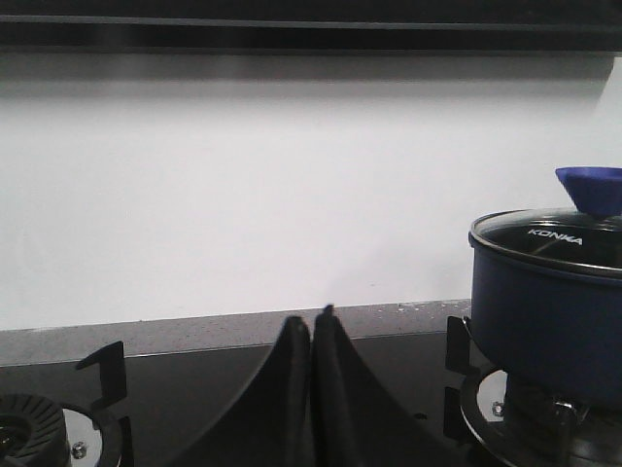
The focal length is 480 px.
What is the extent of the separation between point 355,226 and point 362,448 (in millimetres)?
537

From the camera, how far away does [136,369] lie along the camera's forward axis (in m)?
0.462

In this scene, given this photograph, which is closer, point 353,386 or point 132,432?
point 353,386

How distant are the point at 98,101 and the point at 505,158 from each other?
1.593ft

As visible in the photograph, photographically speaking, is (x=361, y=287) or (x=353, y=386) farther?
(x=361, y=287)

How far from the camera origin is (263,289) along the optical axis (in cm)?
59.1

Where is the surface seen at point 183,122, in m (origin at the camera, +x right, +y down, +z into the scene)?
(-0.144, -0.101, 0.535)

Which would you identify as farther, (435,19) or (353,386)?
(435,19)

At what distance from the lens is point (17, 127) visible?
1.665ft

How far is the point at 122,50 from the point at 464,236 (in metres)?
0.453

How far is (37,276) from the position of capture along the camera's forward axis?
545mm

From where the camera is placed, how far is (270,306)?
59.7 centimetres

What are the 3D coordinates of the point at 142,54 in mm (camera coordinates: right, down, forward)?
(-181, -168, 513)

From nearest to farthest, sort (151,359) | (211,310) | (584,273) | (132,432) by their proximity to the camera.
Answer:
(584,273) → (132,432) → (151,359) → (211,310)

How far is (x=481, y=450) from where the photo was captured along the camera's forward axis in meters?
0.341

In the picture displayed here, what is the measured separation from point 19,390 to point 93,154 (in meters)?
0.244

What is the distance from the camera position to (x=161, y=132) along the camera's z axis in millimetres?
533

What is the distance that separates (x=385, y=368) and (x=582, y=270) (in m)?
0.232

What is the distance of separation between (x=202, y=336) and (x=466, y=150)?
0.386 meters

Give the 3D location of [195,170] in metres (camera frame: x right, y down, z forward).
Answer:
(-0.133, -0.047, 0.548)

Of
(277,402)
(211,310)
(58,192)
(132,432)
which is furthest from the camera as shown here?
(211,310)

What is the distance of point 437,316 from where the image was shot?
1.893ft

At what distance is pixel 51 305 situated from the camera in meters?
0.554
